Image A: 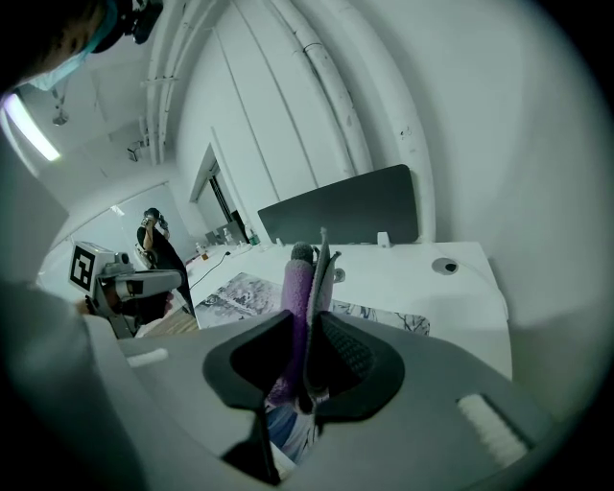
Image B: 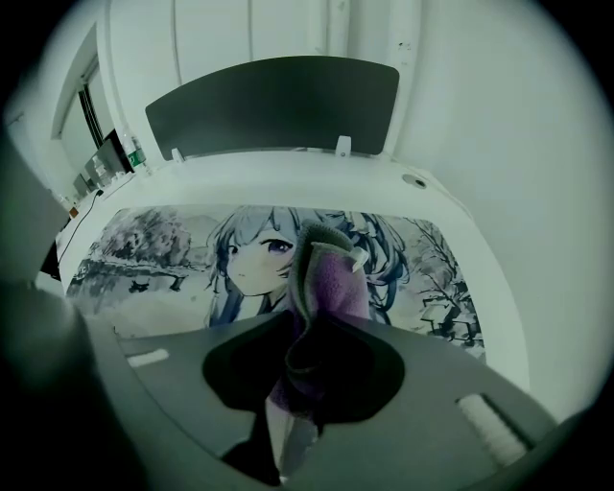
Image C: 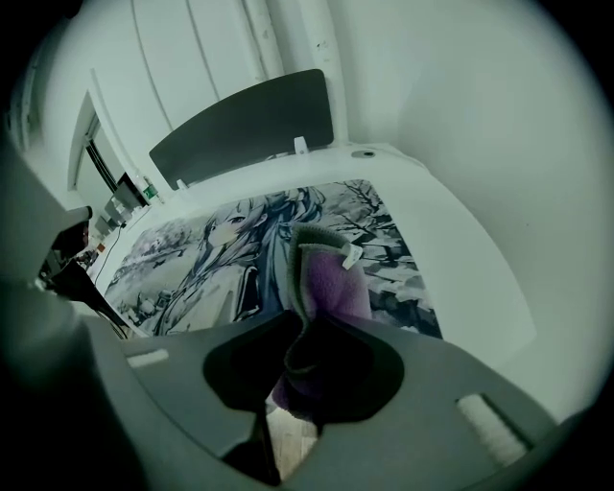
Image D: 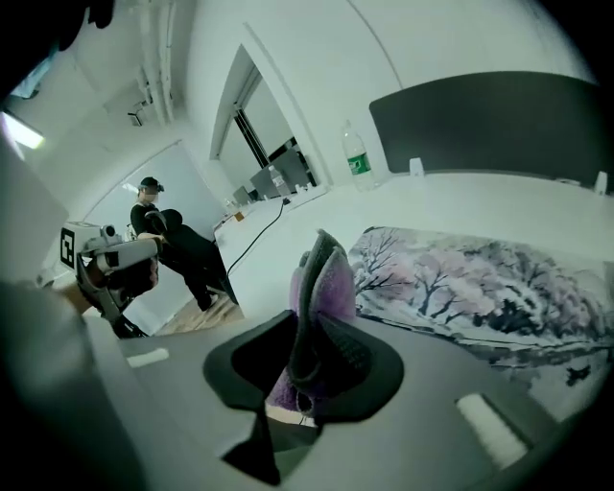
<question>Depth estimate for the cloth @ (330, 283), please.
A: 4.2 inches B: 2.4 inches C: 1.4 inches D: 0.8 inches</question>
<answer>A</answer>
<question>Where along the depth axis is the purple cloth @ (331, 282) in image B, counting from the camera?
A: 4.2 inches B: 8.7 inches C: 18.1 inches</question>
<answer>A</answer>
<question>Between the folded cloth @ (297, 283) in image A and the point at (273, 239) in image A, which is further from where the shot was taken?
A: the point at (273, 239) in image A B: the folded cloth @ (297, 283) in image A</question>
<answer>A</answer>
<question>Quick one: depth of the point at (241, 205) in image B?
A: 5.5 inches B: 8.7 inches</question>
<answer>B</answer>
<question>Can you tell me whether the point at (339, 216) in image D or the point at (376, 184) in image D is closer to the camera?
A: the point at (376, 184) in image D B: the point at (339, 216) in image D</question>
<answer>B</answer>
